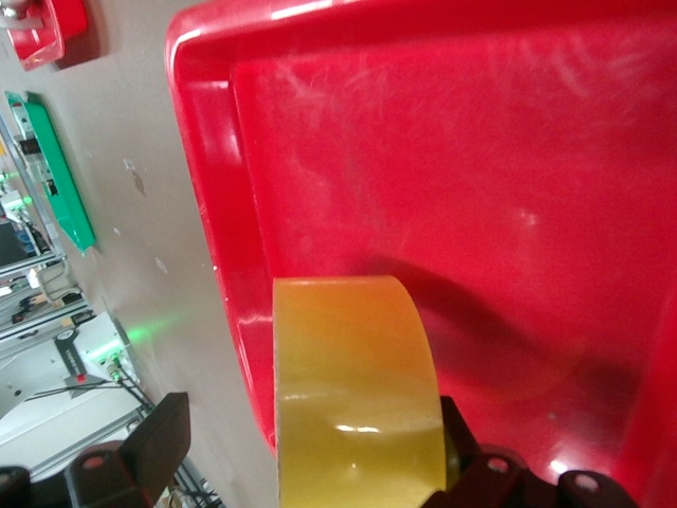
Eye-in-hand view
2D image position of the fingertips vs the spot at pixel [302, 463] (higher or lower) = higher
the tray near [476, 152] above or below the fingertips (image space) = above
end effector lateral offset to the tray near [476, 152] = right 5.6 cm
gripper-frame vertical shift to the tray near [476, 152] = up 9.7 cm
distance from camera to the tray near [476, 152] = 13.8 cm
